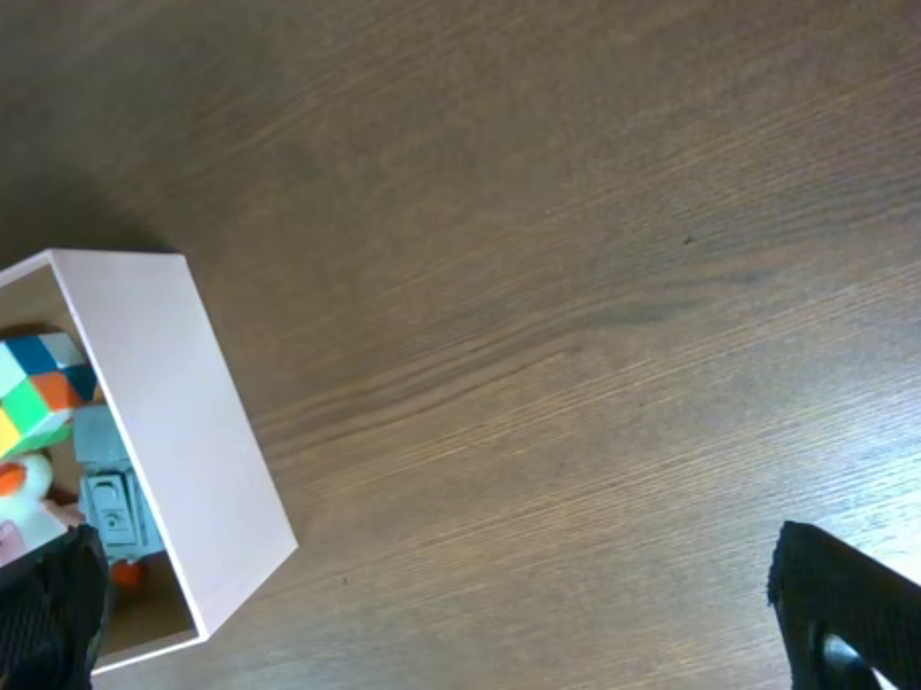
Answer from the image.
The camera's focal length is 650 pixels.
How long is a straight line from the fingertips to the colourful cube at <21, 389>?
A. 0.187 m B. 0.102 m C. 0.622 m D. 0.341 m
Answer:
D
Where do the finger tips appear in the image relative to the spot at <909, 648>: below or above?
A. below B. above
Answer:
B
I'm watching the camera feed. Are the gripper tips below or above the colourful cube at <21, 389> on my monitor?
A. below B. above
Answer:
A
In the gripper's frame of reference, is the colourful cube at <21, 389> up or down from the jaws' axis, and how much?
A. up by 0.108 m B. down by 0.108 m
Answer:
B
